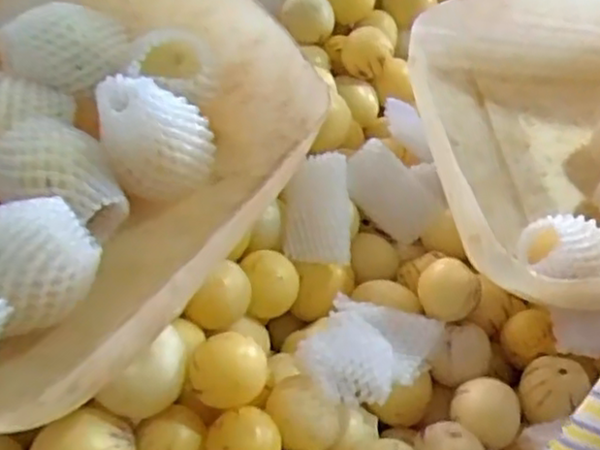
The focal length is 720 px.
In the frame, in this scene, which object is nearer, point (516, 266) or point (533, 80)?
point (516, 266)

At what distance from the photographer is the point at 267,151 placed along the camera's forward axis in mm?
480

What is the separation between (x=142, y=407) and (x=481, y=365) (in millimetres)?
239

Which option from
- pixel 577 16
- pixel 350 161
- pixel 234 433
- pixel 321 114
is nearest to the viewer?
pixel 234 433

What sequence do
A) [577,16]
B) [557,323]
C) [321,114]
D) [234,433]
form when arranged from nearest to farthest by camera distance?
[234,433]
[321,114]
[557,323]
[577,16]

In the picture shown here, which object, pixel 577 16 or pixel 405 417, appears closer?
pixel 405 417

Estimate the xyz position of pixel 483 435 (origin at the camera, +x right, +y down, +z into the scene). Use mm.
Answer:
(124, 142, 483)

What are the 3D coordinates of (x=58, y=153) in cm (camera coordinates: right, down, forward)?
(-13.4, -4.0, 41.4)

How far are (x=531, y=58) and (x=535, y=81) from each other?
0.024 metres

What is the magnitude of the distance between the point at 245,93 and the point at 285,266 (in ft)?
0.416

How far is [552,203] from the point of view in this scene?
58.3 cm

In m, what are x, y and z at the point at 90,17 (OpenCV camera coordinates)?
(-0.137, -0.135, 0.483)

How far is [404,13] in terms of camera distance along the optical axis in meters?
0.742

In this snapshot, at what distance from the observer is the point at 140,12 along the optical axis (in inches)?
21.75

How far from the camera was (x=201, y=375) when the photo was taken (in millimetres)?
424

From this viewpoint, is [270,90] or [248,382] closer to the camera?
[248,382]

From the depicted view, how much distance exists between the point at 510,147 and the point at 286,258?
217mm

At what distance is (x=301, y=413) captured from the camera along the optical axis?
441mm

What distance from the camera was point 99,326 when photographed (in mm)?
398

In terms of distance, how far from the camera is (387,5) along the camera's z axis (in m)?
0.735

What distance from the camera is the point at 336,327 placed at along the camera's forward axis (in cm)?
47.1

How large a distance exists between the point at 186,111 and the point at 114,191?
0.211 feet
